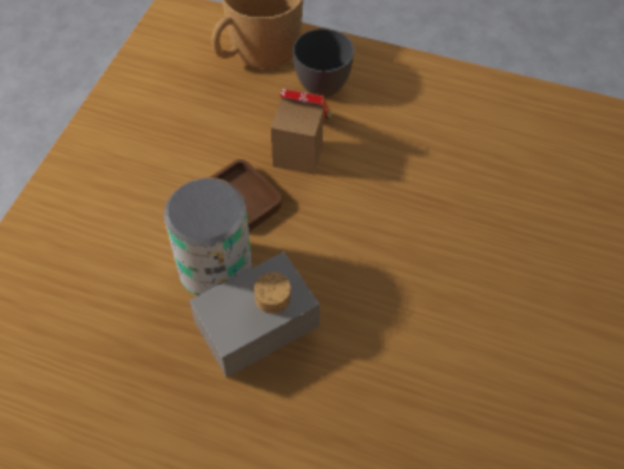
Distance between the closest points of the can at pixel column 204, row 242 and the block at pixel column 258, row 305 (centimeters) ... 0.5 cm
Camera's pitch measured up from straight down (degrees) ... 32°
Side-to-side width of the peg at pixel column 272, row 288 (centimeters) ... 3.3 cm
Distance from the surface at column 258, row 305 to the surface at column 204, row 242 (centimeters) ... 8.1 cm
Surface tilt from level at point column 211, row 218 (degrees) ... 0°
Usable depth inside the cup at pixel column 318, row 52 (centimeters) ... 5.6 cm
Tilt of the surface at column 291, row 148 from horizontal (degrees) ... 90°
